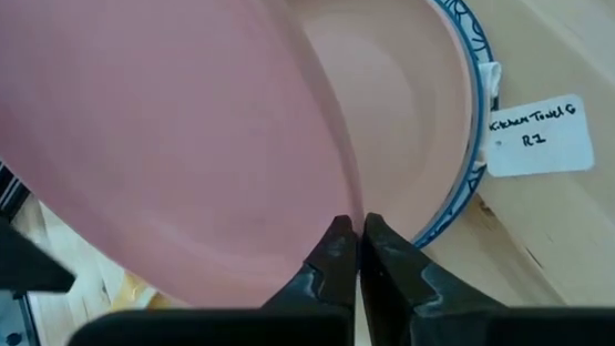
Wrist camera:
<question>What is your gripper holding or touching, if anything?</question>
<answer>The edge of a pink dish</answer>
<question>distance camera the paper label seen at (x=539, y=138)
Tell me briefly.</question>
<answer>7.0 inches.</answer>
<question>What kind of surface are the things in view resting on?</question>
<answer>They are on a pale, light wood-coloured surface.</answer>
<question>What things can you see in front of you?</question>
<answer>I can see a pink dish, a stack of round dishes with a blue-patterned rim, and a white tag with handwriting on it.</answer>
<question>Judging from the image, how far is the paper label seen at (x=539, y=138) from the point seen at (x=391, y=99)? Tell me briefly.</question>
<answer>3.5 inches</answer>
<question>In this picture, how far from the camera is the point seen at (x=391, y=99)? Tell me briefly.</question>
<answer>That's 9.1 inches.</answer>
